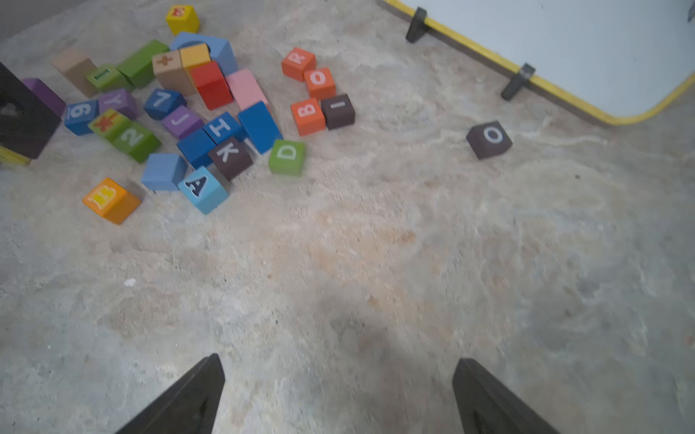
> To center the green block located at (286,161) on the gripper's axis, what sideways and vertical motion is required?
Go 5.2cm to the left and 3.7cm up.
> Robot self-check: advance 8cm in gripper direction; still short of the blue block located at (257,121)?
Yes
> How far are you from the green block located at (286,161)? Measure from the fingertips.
Looks like 18.9cm.
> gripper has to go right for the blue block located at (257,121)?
No
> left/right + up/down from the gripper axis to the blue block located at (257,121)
It's 8.5cm to the left and 6.9cm up in the gripper's frame.
